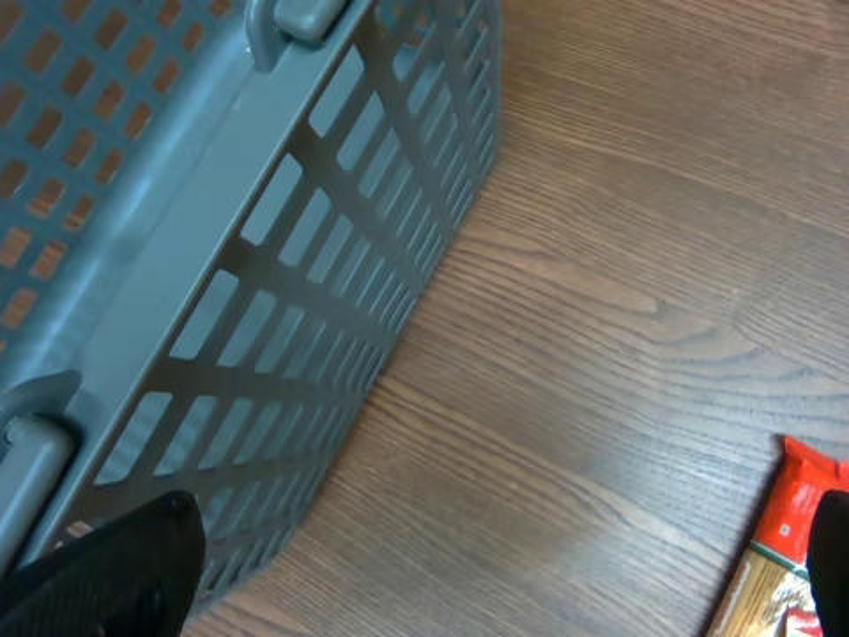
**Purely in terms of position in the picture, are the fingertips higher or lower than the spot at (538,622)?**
The fingertips are higher in the picture.

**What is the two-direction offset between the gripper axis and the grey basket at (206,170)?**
The gripper should go 59 mm to the left and 48 mm up.

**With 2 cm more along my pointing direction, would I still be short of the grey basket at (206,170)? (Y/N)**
Y

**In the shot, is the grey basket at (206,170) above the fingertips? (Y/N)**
Y.

